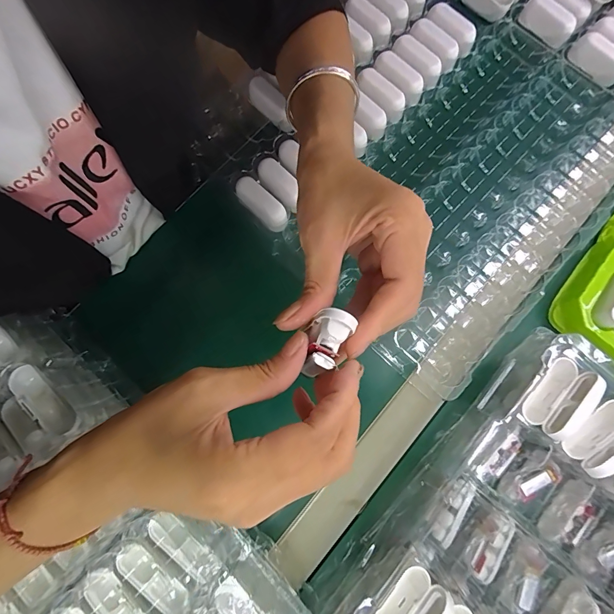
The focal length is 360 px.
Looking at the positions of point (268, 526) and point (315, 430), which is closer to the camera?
point (315, 430)

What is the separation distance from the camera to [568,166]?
40.7 cm

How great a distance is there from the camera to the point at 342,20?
1.001 ft

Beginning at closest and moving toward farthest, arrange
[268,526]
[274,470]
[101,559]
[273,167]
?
[274,470] → [101,559] → [268,526] → [273,167]

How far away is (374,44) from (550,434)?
1.425 feet

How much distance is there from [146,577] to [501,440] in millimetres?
327

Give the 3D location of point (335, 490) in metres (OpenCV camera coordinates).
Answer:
(0.028, 0.177, 0.347)

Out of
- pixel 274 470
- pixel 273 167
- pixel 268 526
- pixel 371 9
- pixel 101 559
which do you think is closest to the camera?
pixel 274 470

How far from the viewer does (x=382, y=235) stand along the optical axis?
0.186 m

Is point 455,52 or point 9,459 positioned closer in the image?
point 9,459

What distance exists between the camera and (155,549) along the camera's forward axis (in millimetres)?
275

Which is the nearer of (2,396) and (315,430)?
(315,430)

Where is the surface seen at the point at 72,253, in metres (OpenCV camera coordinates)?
(-0.166, -0.038, 0.254)

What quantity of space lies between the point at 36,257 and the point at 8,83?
0.098 metres

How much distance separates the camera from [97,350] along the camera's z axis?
0.340 metres

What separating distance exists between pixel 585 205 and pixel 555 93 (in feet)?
0.454

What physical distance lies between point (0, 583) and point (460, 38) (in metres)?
0.633

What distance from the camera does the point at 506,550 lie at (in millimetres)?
320

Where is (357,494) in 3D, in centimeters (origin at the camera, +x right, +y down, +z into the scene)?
(4.9, 18.0, 34.5)

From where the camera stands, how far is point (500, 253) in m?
0.383

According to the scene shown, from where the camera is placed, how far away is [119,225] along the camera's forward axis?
29.5cm

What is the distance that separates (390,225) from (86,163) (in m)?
0.209

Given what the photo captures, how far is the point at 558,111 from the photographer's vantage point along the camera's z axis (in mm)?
419
